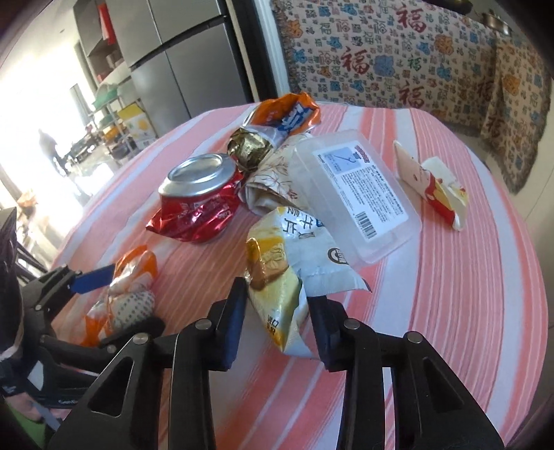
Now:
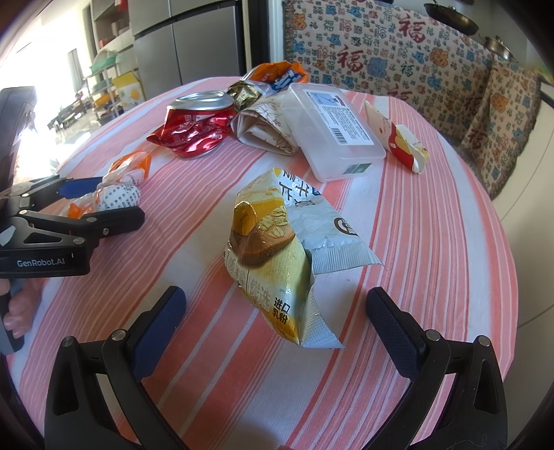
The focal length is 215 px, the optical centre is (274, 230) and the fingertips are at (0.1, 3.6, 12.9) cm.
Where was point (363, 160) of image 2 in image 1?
[397, 243]
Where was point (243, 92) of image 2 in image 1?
[246, 144]
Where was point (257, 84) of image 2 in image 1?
[262, 131]
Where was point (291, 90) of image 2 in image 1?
[301, 157]
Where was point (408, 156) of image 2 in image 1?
[449, 211]
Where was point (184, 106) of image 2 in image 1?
[177, 191]
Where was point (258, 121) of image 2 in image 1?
[269, 193]
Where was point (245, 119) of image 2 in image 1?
[254, 191]
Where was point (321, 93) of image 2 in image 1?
[337, 151]
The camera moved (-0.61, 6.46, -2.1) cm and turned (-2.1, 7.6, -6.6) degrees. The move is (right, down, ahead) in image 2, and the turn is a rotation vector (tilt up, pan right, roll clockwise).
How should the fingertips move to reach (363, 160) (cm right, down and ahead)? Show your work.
Same point in image 1: (397, 243)
Lens distortion: too large to triangulate
Depth by eye ≈ 14.1 cm
Right of the camera ≈ 6.5 cm
Down from the camera ≈ -5.1 cm
Offset = (right, down, depth) - fingertips = (6.5, -5.1, 14.1) - (0.1, 3.6, 12.9) = (6.4, -8.7, 1.2) cm
Between the fingers? no
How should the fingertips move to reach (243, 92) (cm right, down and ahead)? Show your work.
Same point in image 1: (246, 144)
Lens distortion: too large to triangulate
Depth by eye ≈ 21.0 cm
Right of the camera ≈ -3.7 cm
Down from the camera ≈ -16.0 cm
Offset = (right, down, depth) - fingertips = (-3.7, -16.0, 21.0) - (0.1, 3.6, 12.9) = (-3.8, -19.6, 8.1) cm
Between the fingers? no
